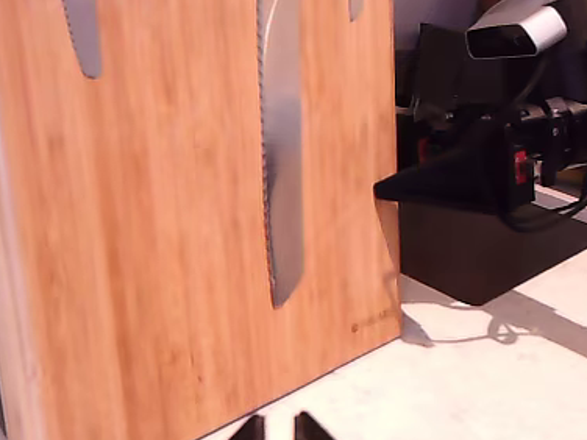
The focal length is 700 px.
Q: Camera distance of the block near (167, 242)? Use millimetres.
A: 322 millimetres.
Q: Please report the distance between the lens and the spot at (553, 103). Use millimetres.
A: 495 millimetres.
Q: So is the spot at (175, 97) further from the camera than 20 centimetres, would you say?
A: Yep.
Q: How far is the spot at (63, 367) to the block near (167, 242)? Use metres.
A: 0.074 metres.
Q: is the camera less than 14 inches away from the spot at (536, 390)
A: Nope.
